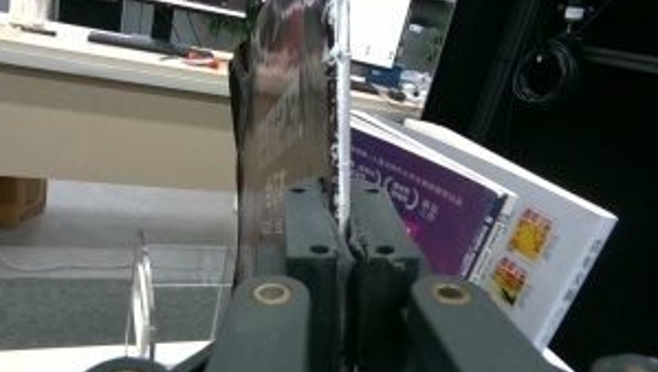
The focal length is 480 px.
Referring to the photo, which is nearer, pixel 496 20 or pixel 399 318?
pixel 399 318

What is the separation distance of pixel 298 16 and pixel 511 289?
10.02 inches

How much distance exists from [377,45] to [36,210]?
1.54 m

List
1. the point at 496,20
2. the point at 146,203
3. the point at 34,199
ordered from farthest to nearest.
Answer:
the point at 146,203 > the point at 34,199 > the point at 496,20

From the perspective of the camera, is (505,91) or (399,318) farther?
(505,91)

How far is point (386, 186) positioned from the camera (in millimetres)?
318

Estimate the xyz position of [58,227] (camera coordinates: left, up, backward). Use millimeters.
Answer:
(1060, -164, -1786)

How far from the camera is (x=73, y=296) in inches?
57.20

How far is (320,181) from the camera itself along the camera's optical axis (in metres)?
0.11

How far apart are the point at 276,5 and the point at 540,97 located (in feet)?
4.34

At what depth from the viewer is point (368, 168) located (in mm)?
326

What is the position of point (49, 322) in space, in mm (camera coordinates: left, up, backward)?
(812, -397, -1322)

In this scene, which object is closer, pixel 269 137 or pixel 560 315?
pixel 269 137

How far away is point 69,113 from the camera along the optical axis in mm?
1359

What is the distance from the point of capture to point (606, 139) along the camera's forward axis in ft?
4.12

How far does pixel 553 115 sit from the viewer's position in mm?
1372

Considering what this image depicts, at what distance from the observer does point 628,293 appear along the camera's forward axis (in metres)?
1.17

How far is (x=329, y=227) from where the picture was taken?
0.293 feet

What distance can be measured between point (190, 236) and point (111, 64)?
0.87 m

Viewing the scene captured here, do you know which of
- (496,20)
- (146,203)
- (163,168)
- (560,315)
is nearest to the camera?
(560,315)

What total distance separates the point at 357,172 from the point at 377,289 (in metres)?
0.25

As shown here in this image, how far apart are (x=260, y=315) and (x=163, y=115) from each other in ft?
4.98

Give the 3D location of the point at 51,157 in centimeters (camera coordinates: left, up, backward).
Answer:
(85.0, 8.8, -139.4)
